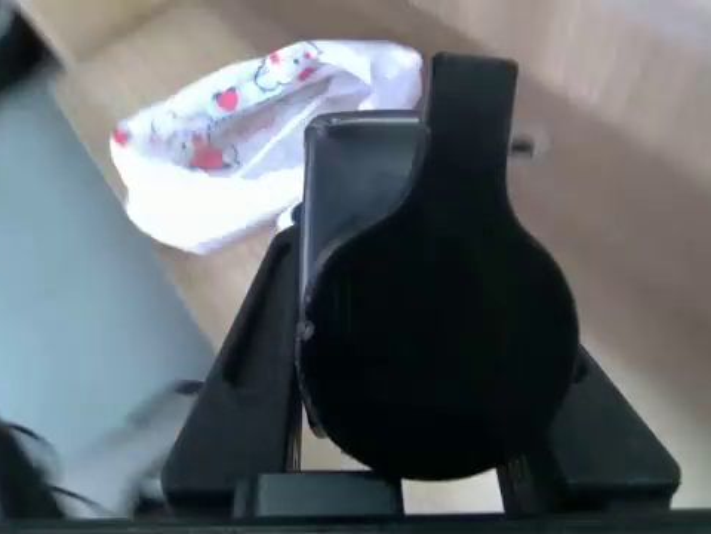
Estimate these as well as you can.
<question>In this picture, how far from the camera is the spot at column 162, row 218?
(1) 151.6 centimeters (2) 48.9 centimeters (3) 104.0 centimeters (4) 71.3 centimeters</question>
<answer>(2)</answer>
<question>How much distance separates the camera from the spot at column 107, row 310?
(1) 38.7 centimeters (2) 130.3 centimeters (3) 71.0 centimeters</question>
<answer>(2)</answer>
<question>i need the depth for the spot at column 679, row 313
(1) 43.9 centimeters (2) 26.3 centimeters</question>
<answer>(1)</answer>
<question>Is the camera more than 20 centimeters away from the spot at column 677, row 371?
(1) No (2) Yes</question>
<answer>(2)</answer>
